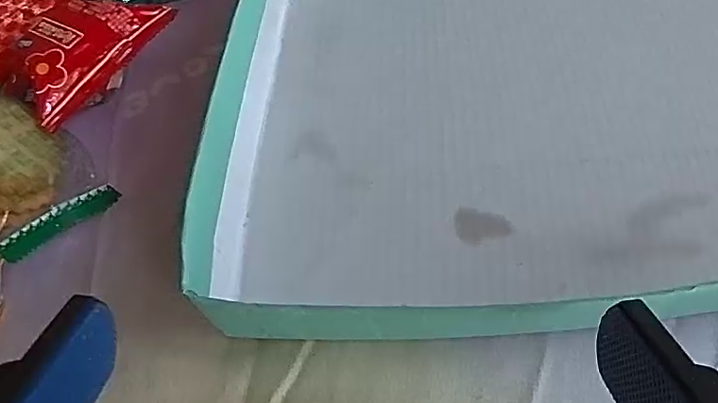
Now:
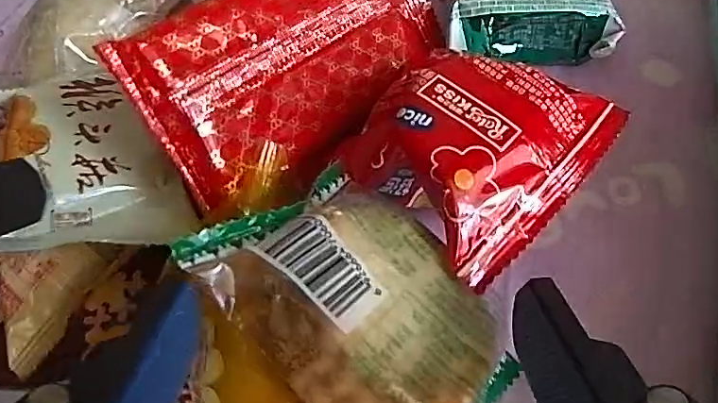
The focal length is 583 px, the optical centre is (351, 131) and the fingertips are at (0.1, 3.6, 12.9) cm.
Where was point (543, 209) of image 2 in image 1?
[96, 79]
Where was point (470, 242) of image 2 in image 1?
[47, 105]
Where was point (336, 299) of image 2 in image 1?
out of view
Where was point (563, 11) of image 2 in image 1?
out of view
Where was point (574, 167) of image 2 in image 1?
[125, 51]
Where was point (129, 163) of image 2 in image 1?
out of view
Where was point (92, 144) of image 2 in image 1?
out of view
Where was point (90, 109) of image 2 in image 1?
out of view
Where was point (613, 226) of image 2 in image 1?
[183, 91]
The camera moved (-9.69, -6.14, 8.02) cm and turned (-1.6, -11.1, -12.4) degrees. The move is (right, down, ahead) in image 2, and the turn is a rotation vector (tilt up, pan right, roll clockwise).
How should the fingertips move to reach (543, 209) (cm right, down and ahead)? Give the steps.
In image 1: (96, 79)
Lens distortion: too large to triangulate
Depth by eye ≈ 14.0 cm
Right of the camera ≈ 4.8 cm
Down from the camera ≈ 2.0 cm
Offset = (right, down, depth) - fingertips = (4.8, 2.0, 14.0) - (0.1, 3.6, 12.9) = (4.7, -1.6, 1.1) cm
Is that point where the fingertips would close? maybe
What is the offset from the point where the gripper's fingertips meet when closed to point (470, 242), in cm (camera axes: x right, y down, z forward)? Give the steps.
In image 1: (47, 105)
Lens distortion: too large to triangulate
Depth by eye ≈ 13.3 cm
Right of the camera = (x - centre x) × depth / focal length = (470 - 351) × 13.3 / 583 = 2.7 cm
Down from the camera = (y - centre y) × depth / focal length = (242 - 131) × 13.3 / 583 = 2.5 cm
Offset = (right, down, depth) - fingertips = (2.7, 2.5, 13.3) - (0.1, 3.6, 12.9) = (2.6, -1.1, 0.4) cm
Is that point where the fingertips would close? maybe
